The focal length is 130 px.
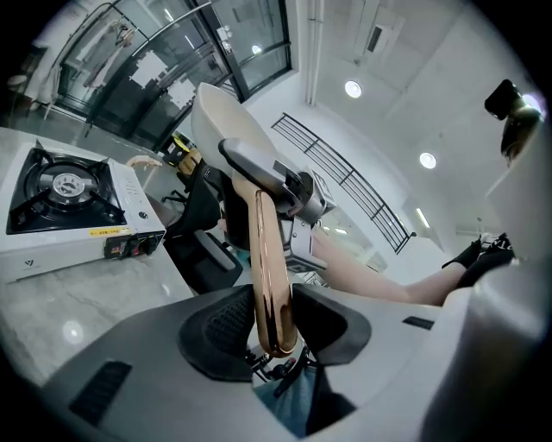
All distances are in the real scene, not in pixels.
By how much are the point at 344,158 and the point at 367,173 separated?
90.4 cm

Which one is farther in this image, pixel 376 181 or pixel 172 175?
pixel 376 181

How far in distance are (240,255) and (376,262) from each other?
4.296m

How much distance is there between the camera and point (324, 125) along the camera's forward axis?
3663mm

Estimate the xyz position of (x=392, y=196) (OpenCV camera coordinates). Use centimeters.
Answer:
(397.7, -82.8, 343.1)

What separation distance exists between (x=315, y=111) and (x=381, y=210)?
4.050 metres

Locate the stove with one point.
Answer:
[65, 208]

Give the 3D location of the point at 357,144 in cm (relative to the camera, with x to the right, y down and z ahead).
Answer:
(281.4, -255.7, 353.4)

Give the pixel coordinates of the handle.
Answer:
[269,277]

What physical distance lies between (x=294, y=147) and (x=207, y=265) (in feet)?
13.527

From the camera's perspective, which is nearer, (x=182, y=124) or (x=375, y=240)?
(x=182, y=124)

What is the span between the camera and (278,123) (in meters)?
3.834

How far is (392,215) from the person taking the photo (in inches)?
132.65

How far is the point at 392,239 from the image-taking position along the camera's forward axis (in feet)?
11.091

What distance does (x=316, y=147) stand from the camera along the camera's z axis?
145.57 inches

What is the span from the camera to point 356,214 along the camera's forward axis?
3529mm

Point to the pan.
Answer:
(226, 122)

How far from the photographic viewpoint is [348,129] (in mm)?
3553

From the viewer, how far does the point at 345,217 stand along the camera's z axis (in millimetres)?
3761

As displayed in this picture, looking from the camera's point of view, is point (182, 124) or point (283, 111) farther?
point (283, 111)
